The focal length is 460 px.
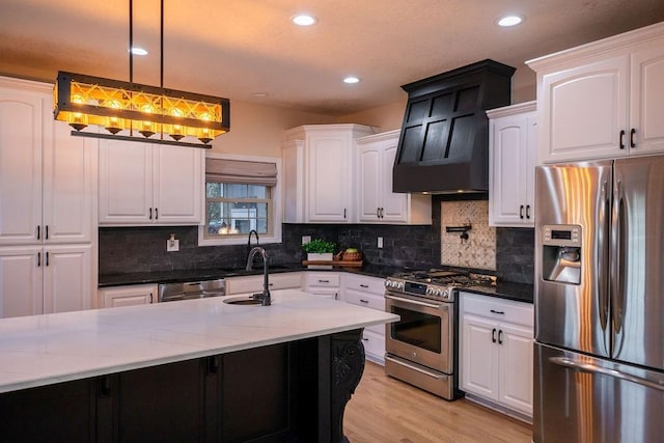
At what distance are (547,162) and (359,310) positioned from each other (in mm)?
1472

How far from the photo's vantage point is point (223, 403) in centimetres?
232

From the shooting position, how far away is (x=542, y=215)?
2809 mm

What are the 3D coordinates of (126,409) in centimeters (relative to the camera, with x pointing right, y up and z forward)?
(-91, -83, 205)

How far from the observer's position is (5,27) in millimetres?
3023

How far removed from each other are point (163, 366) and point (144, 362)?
0.46 meters

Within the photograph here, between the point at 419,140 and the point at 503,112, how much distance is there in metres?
0.83

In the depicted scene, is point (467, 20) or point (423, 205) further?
point (423, 205)

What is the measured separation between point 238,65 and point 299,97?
3.62 ft

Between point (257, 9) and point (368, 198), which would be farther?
point (368, 198)

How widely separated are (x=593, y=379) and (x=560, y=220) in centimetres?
89

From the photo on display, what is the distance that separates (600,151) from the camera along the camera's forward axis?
262 centimetres

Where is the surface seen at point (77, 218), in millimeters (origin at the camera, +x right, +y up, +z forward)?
(-1996, 24, 3641)

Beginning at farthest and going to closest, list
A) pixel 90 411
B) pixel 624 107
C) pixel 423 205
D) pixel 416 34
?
pixel 423 205
pixel 416 34
pixel 624 107
pixel 90 411

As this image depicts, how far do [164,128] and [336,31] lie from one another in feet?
4.44

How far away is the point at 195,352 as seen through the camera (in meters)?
1.84

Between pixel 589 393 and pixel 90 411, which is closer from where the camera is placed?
pixel 90 411

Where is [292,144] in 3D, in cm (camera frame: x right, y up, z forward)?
(-44, 85, 516)

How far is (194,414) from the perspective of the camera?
7.31 ft

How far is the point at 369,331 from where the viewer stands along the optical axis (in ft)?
14.9

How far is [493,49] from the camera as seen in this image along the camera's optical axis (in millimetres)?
3375

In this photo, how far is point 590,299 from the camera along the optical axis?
256 cm

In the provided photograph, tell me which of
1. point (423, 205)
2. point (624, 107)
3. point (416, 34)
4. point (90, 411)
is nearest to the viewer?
point (90, 411)
